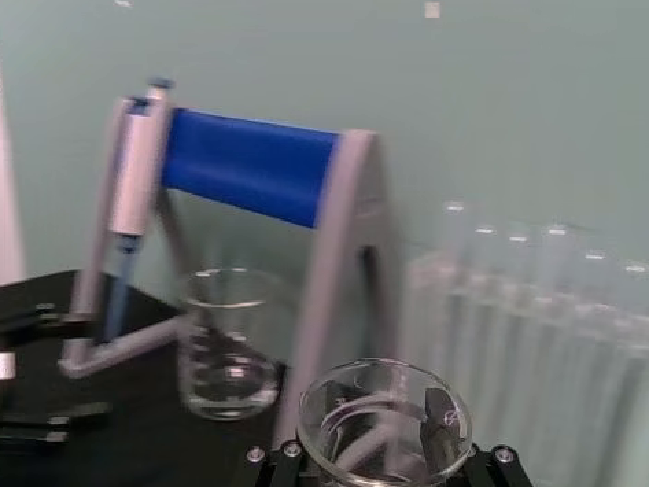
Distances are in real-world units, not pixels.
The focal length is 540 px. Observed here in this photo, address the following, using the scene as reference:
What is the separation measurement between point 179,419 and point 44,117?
0.58 meters

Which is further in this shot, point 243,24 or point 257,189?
point 243,24

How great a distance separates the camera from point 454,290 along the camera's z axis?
363 millimetres

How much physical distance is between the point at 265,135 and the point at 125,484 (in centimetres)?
28.5

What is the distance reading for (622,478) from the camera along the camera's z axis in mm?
378

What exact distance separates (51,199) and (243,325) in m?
0.59

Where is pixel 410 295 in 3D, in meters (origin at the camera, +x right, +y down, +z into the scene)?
(0.060, 0.036, 0.374)

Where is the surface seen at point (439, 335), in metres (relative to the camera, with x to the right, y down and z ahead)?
(0.084, 0.067, 0.392)

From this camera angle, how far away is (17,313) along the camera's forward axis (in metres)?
0.36

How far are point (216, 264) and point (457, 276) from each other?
0.35 meters

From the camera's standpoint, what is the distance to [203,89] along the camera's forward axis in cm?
58.7

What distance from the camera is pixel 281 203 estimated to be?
0.40 metres

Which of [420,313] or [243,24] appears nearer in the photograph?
[420,313]

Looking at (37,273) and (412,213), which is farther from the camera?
(37,273)

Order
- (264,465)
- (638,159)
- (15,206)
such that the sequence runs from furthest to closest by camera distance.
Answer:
(15,206) > (638,159) > (264,465)

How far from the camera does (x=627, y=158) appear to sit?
329 mm

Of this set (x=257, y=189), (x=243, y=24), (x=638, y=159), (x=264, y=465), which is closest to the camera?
(x=264, y=465)

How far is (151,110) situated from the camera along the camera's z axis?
0.46 metres

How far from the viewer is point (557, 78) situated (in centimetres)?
34.7

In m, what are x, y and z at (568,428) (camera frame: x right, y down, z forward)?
(0.182, 0.138, 0.393)

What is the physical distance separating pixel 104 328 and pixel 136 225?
190 mm

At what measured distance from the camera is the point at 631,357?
35.4 centimetres
